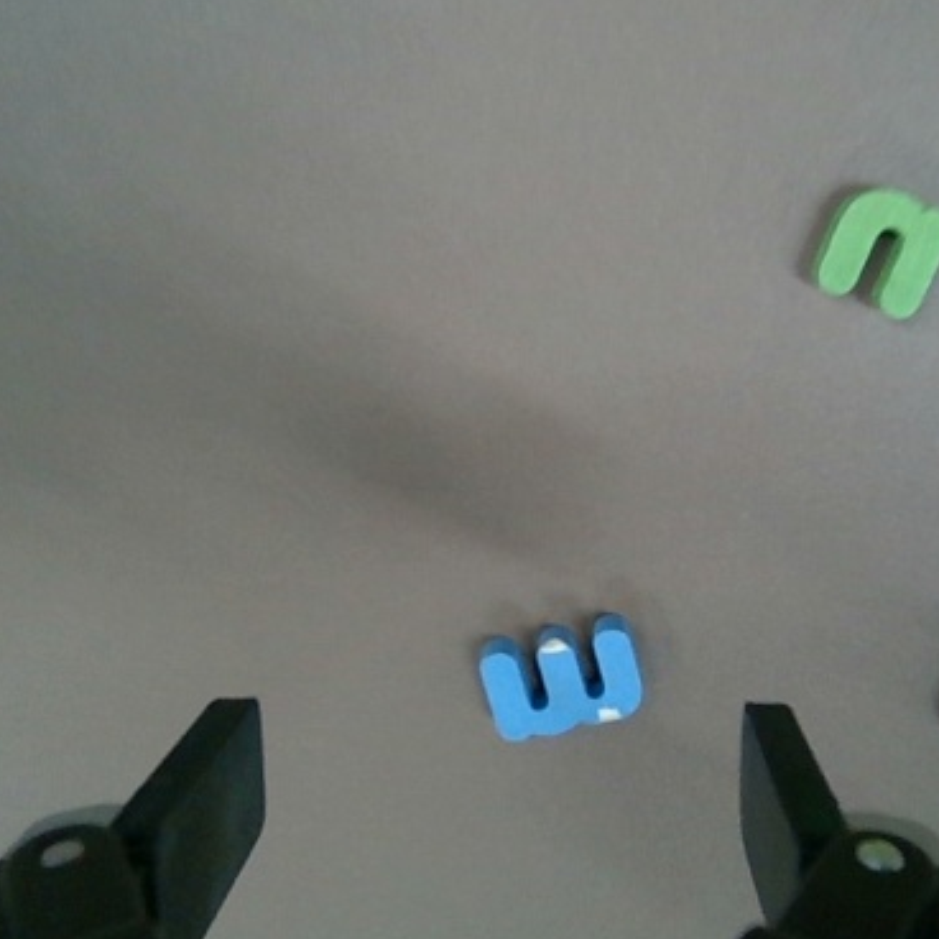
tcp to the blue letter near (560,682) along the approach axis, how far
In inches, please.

2.7 in

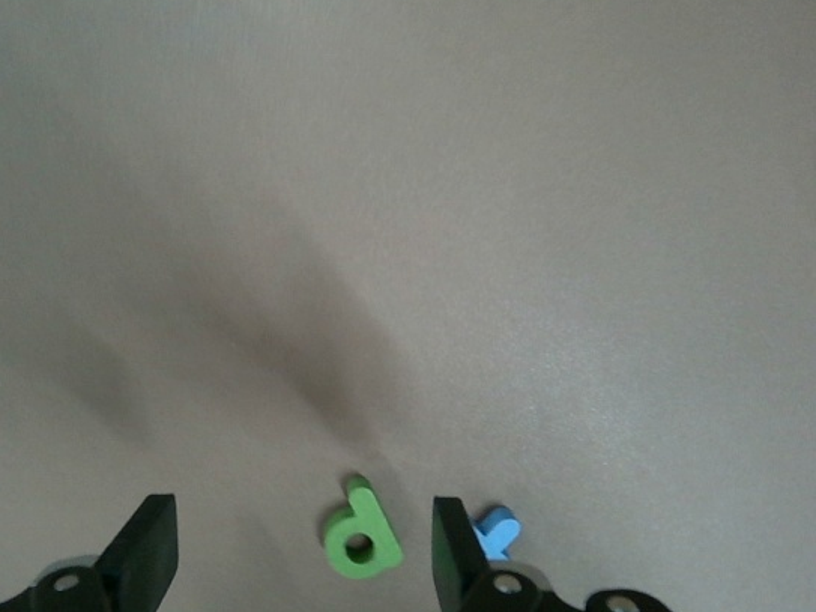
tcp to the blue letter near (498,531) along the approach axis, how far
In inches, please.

1.3 in

